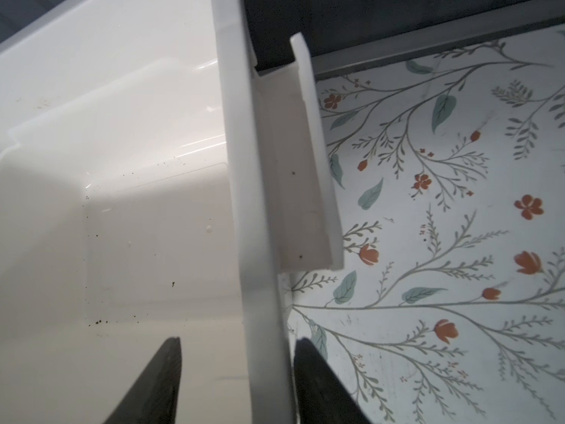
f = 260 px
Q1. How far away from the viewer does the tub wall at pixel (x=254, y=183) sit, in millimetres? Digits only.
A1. 91

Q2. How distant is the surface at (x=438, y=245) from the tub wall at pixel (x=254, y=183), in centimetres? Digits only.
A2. 20.2

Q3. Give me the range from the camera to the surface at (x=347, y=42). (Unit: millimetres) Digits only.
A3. 293

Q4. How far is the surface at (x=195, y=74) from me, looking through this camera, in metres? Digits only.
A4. 0.186

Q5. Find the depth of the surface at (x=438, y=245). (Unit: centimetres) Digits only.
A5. 23.7

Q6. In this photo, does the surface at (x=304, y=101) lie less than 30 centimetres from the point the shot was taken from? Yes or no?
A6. Yes.

